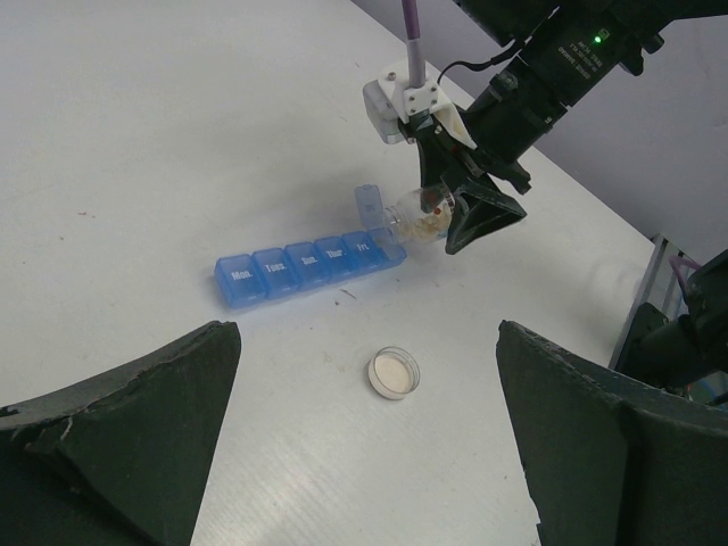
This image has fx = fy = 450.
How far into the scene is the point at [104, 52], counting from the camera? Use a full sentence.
The estimated depth of the point at [104, 52] from the camera is 18.0 inches.

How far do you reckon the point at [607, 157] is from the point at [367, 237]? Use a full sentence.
Measured point to point, the point at [607, 157] and the point at [367, 237] are 19.8 inches apart.

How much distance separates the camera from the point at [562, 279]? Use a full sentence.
Along the camera's viewing axis, the point at [562, 279] is 20.7 inches out.

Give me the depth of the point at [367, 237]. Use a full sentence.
The point at [367, 237] has a depth from the camera of 16.1 inches.

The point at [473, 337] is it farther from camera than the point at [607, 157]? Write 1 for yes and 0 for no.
0

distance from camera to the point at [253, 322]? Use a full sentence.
The camera sees the point at [253, 322] at a depth of 13.3 inches.

